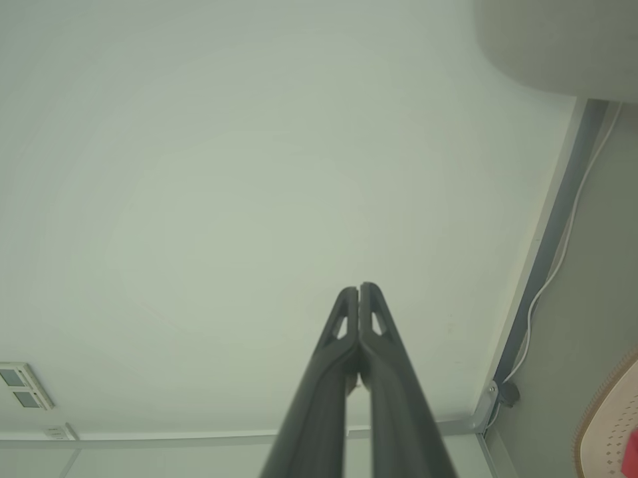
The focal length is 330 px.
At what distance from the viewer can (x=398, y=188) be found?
65.3 cm

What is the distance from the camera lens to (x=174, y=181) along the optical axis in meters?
0.646

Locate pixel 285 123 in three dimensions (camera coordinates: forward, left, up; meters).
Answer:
(0.609, 0.057, 0.203)

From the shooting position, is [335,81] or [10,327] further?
[10,327]

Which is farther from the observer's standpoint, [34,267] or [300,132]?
[34,267]

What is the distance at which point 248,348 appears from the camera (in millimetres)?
798

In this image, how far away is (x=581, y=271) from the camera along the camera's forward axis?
61.3 cm

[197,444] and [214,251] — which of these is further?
[197,444]

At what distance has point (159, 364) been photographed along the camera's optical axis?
2.672 feet

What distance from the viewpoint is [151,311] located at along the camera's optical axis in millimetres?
757

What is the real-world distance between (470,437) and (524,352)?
35.6 cm

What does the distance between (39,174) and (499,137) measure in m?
0.848

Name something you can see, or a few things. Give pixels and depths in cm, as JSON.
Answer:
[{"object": "basket", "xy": [636, 392], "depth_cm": 34.3}]

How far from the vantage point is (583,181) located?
618 mm

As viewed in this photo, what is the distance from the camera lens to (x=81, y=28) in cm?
55.1

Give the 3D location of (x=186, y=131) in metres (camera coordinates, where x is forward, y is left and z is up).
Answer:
(0.613, 0.227, 0.186)

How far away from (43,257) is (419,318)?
2.643 feet

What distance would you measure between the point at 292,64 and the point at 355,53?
0.350ft
